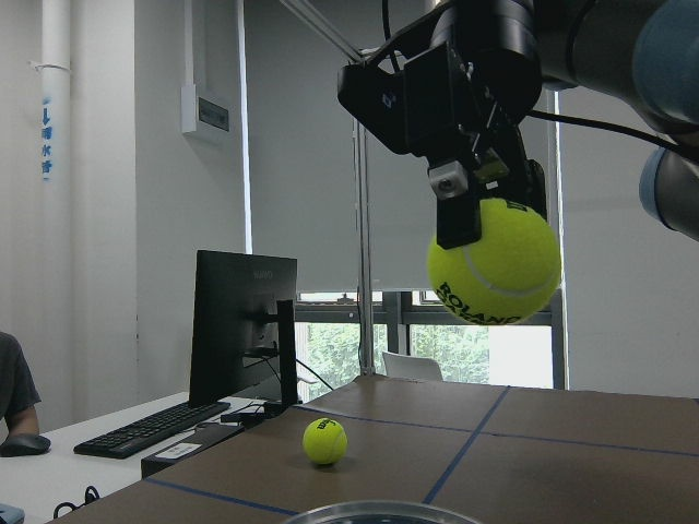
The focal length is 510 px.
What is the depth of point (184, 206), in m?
2.58
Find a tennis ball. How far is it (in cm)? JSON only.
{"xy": [494, 281], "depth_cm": 24.6}
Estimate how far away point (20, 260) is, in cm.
247.7
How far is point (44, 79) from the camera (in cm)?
235.5
